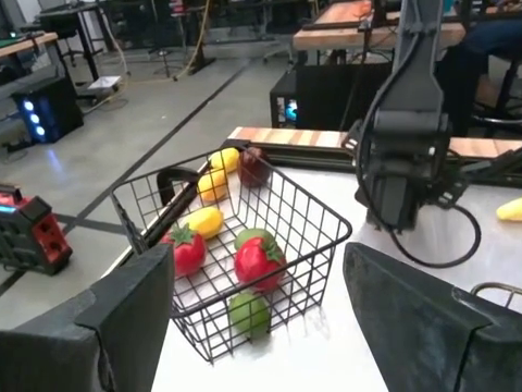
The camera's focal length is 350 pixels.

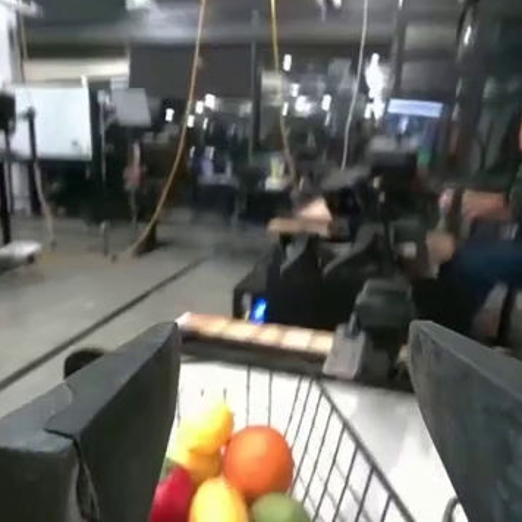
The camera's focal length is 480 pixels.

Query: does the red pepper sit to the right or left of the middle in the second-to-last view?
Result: left
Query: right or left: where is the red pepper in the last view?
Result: left
